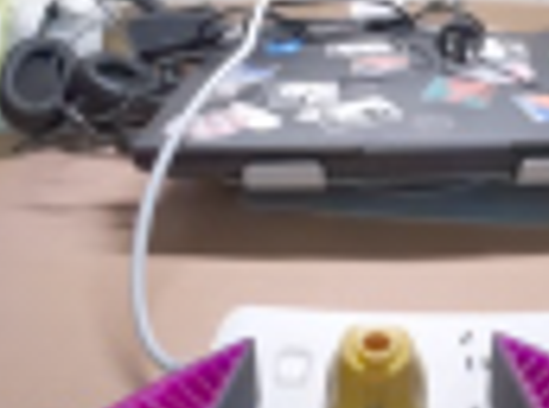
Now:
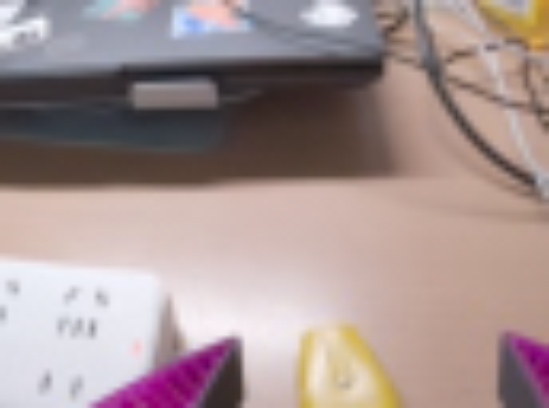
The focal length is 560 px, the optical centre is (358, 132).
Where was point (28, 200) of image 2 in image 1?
[403, 271]
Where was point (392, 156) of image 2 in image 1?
out of view
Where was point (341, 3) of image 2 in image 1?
out of view
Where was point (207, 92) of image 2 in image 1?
out of view
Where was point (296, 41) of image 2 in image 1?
out of view
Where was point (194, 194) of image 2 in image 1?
out of view
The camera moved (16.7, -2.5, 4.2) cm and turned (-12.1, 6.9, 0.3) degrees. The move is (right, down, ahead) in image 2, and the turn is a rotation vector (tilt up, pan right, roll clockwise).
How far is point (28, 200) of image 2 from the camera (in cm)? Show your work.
Match in image 1: (403, 271)
Lens distortion: too large to triangulate
Depth ≈ 26.4 cm
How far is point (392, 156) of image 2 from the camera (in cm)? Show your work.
Match in image 1: out of view, so can't triangulate
Depth ≈ 30.9 cm
